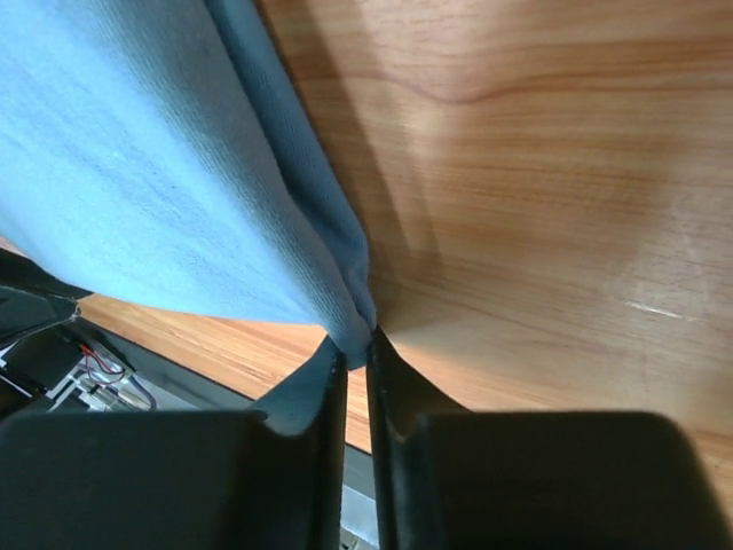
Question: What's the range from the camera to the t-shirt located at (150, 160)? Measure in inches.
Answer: Around 4 inches.

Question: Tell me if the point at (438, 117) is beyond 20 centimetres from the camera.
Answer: no

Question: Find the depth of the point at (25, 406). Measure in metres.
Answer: 0.45 metres from the camera.

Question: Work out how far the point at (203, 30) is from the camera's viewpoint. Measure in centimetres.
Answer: Approximately 8 centimetres.

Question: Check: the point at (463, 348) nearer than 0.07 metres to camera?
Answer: no

